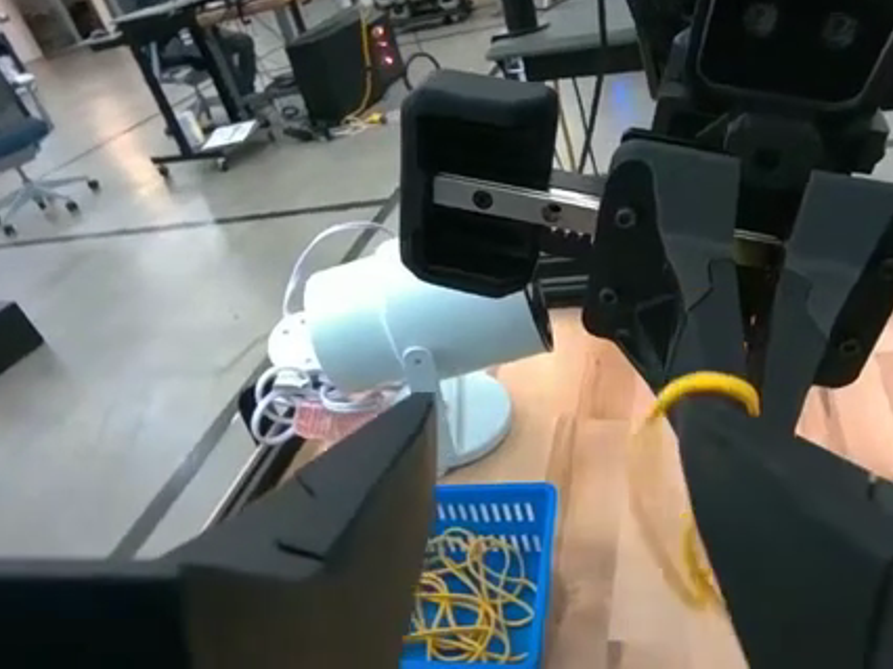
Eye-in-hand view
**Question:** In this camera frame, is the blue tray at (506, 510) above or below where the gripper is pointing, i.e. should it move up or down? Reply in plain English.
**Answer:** Move down in the image.

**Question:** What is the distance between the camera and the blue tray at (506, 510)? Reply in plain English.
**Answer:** I'd estimate 410 mm.

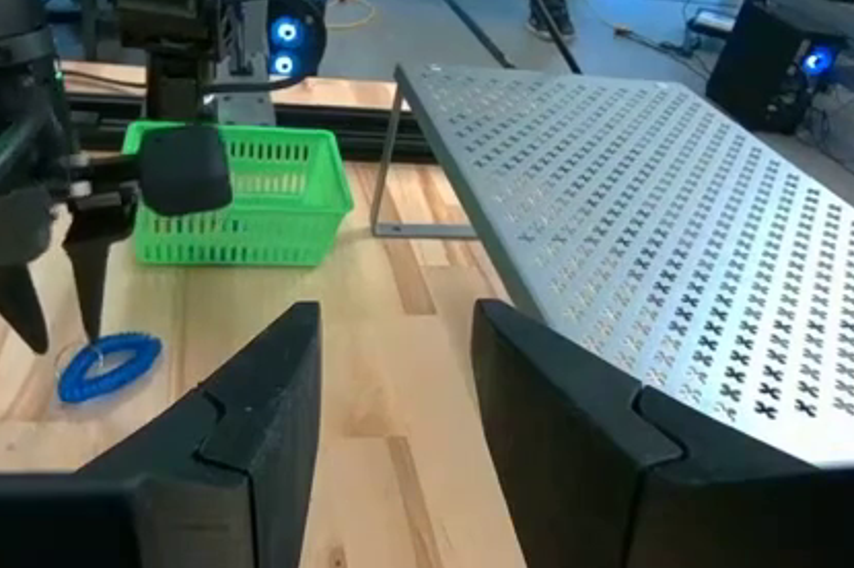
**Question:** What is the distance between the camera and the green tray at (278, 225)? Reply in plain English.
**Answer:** I'd estimate 441 mm.

